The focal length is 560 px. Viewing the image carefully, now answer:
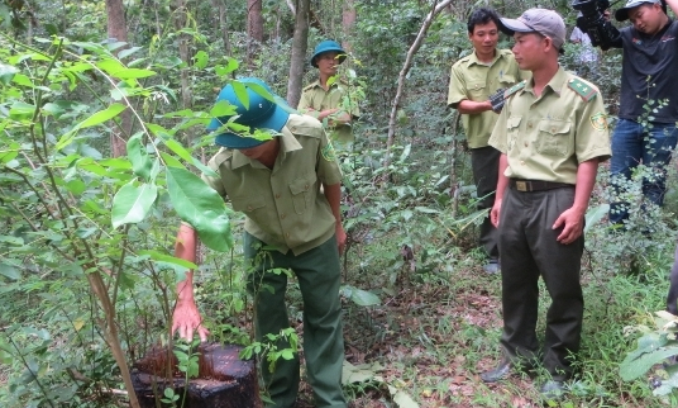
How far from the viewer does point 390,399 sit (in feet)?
10.3

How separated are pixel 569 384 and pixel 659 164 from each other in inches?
69.3

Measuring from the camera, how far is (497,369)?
326cm

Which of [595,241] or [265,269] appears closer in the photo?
[265,269]

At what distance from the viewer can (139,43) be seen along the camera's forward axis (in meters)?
8.70

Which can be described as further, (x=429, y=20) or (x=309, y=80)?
(x=309, y=80)

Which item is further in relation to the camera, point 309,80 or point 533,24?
point 309,80

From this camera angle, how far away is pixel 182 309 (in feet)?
7.95

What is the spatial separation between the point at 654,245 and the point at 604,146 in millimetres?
1375

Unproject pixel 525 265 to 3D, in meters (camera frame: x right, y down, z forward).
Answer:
(1.02, 0.34, 3.10)

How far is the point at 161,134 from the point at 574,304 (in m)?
2.46

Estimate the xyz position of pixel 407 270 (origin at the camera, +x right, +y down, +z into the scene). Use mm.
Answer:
(497, 479, 4064)

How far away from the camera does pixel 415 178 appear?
405 cm

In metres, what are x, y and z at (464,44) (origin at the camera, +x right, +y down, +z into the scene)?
(1.24, -1.57, 5.55)

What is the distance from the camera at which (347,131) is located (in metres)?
4.62

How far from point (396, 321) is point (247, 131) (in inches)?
96.4

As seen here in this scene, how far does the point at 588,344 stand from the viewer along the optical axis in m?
3.24

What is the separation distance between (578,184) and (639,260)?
4.38ft

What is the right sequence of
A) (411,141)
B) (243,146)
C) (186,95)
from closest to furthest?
(243,146)
(186,95)
(411,141)

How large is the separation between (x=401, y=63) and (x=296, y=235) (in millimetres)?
5176

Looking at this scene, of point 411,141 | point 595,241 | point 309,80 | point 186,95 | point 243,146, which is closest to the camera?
point 243,146

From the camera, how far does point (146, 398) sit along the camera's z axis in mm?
2348

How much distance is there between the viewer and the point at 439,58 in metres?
5.99
